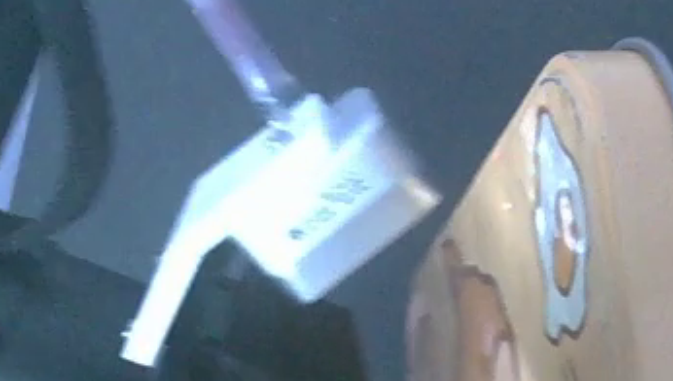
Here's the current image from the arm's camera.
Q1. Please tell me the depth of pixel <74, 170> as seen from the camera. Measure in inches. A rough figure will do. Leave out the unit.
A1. 7

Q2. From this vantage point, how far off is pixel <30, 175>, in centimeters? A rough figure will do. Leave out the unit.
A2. 57

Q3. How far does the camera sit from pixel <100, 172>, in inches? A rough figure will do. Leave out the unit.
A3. 7

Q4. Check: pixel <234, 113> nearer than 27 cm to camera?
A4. No

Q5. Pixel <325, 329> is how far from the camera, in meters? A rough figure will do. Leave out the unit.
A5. 0.23

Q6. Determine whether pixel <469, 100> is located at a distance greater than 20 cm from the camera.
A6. Yes

